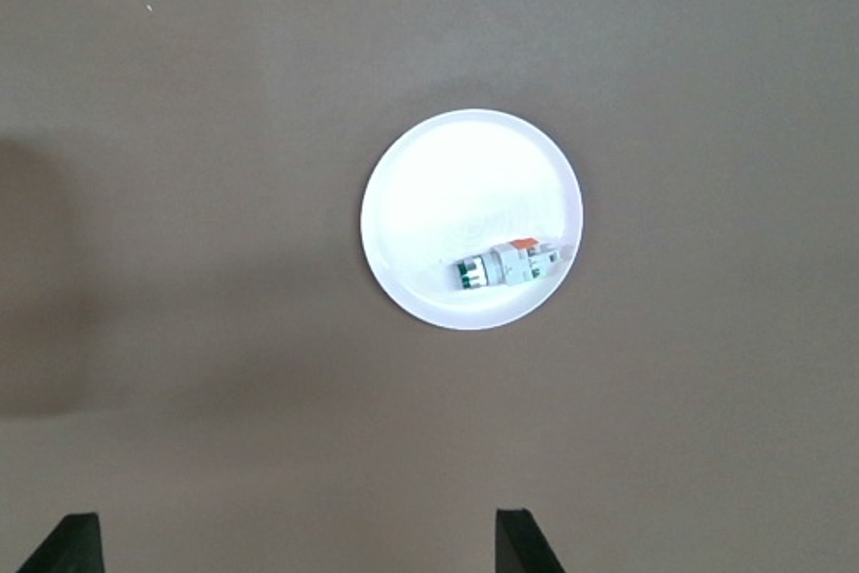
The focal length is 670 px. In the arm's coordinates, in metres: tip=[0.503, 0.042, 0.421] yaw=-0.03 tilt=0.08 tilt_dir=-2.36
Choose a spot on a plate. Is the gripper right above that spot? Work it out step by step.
Plate: pixel (471, 182)
Spot straight below the gripper: (354, 262)
Error right in the picture ≈ 0.099 m
Error up in the picture ≈ 0.069 m
Picture right, in the arm's axes = (cos(yaw), sin(yaw)) = (cos(-0.03), sin(-0.03)) = (1.000, -0.030)
Picture up, in the arm's axes = (-sin(yaw), cos(yaw)) = (0.030, 1.000)
Move = error right · picture right + error up · picture up = 0.099 · (1.000, -0.030) + 0.069 · (0.030, 1.000) = (0.101, 0.066) m
New position = tip + move = (0.503, 0.042) + (0.101, 0.066) = (0.604, 0.108) m
Distance to move = √(0.101² + 0.066²) = 0.121 m
Lined up (within 0.02 m)? 0.121 ≥ 0.02, so no
